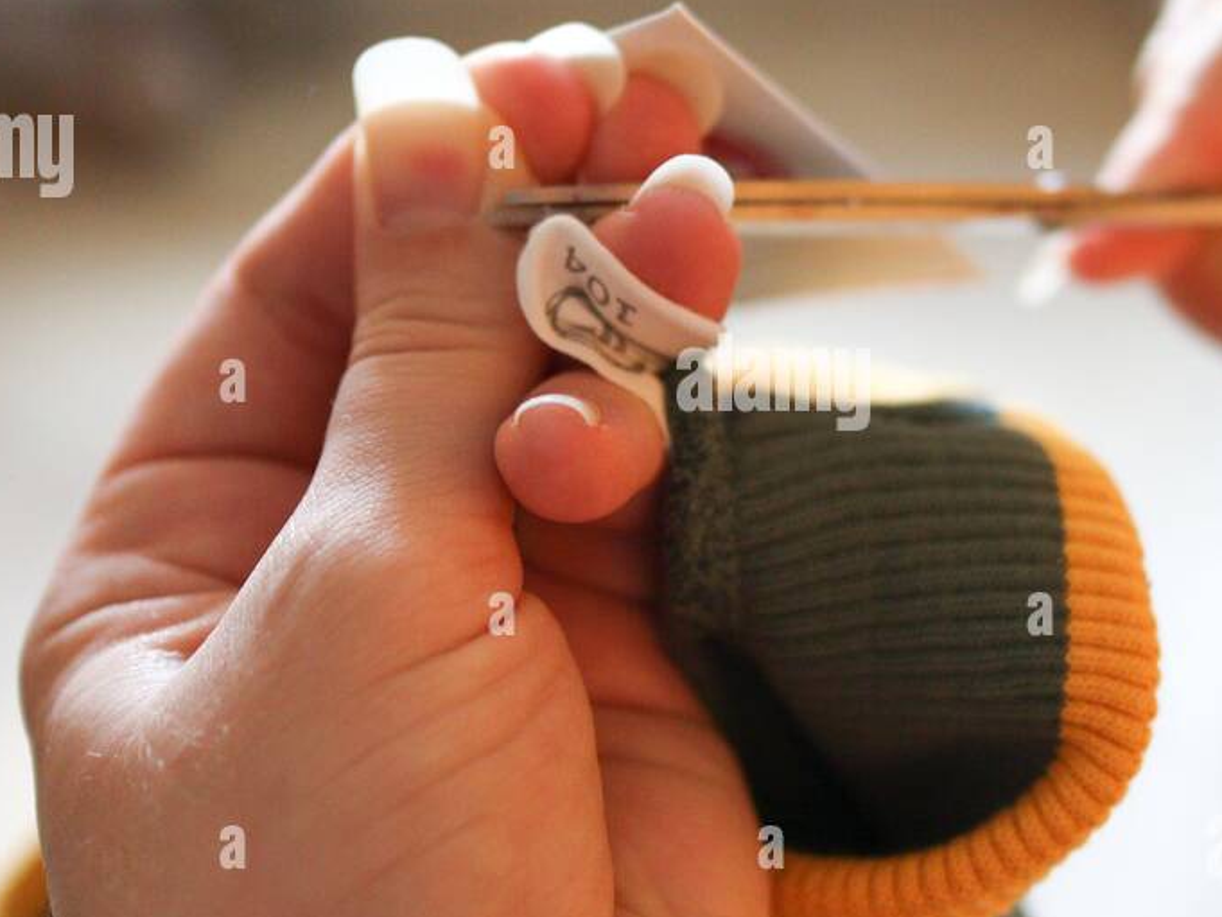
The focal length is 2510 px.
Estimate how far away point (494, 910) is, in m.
0.28
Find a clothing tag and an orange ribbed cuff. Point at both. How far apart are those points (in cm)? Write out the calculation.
Clothing tag: at (794, 157), depth ≈ 31.8 cm
Orange ribbed cuff: at (1047, 806), depth ≈ 28.9 cm
Gap in the image plane ≈ 8.4 cm
Depth gap = 31.8 - 28.9 = 2.9 cm
Straight-line distance = sqrt(gap in the image plane^2 + depth gap^2) = sqrt(8.4^2 + 2.9^2) = 8.9 cm
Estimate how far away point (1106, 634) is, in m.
0.29
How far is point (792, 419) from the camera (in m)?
0.30
